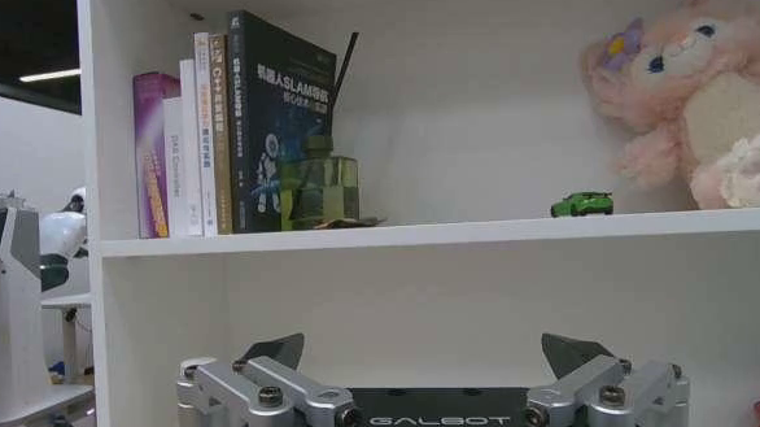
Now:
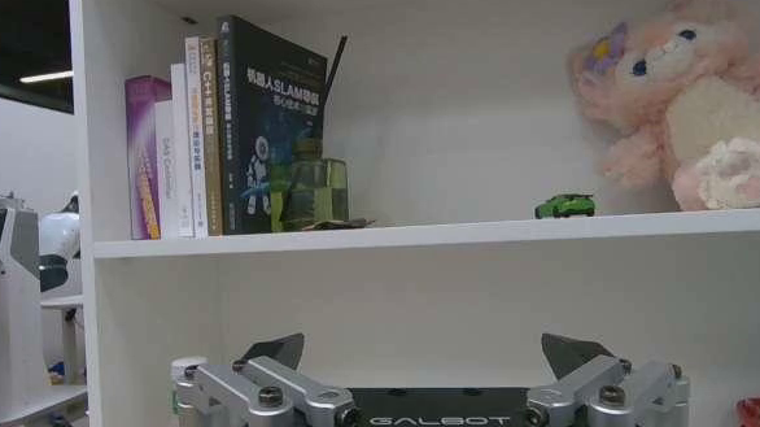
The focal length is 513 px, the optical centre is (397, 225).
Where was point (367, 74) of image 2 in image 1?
[377, 71]
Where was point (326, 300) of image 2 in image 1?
[334, 300]
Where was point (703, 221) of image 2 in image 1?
[723, 219]
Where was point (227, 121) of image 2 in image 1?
[237, 118]
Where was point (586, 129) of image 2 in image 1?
[600, 126]
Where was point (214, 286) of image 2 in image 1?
[221, 285]
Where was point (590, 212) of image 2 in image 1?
[609, 210]
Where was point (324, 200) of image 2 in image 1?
[336, 198]
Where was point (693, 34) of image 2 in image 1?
[711, 30]
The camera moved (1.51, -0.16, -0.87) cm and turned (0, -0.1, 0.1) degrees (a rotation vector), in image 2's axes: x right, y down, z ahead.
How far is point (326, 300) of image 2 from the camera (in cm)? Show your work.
Match in image 1: (334, 300)
Lens distortion: small
With the camera's turn undone = (334, 300) rotated by (0, 0.1, -0.1) degrees = (335, 300)
Parallax in x = 335 - 326 = 9 px, too small to triangulate
Depth by eye ≈ 77.0 cm
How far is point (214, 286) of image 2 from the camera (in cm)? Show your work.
Match in image 1: (221, 285)
Lens distortion: small
With the camera's turn undone = (221, 285) rotated by (0, 0.1, -0.1) degrees = (222, 285)
Parallax in x = 222 - 214 = 8 px, too small to triangulate
Depth by eye ≈ 80.2 cm
